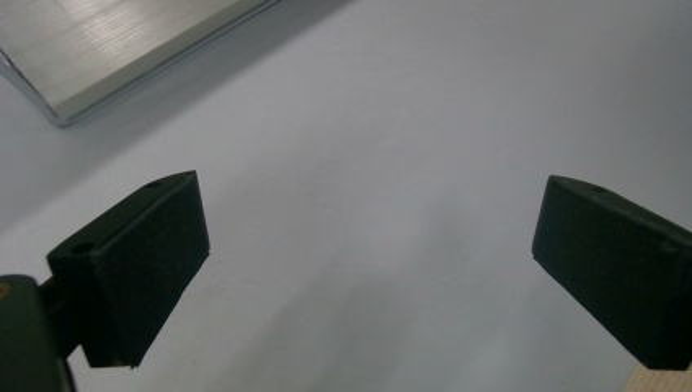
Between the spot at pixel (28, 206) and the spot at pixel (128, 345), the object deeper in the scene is the spot at pixel (28, 206).
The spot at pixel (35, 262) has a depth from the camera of fifteen centimetres.
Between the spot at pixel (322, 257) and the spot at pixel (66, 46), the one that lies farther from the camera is the spot at pixel (66, 46).
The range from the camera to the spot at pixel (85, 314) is six centimetres.
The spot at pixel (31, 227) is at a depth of sixteen centimetres.
